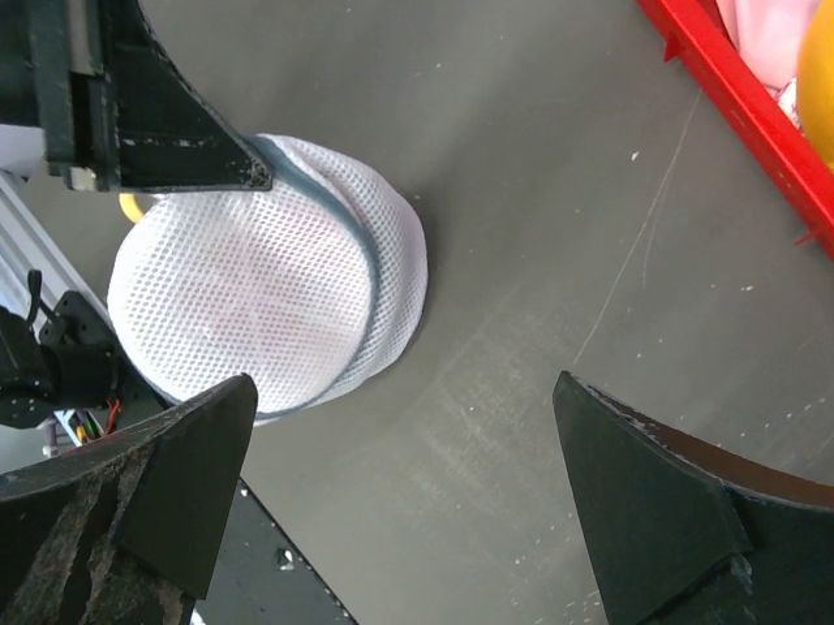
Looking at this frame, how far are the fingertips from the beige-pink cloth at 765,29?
13.0in.
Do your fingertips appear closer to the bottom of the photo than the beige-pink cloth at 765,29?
Yes.
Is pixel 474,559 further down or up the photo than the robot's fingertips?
Down.
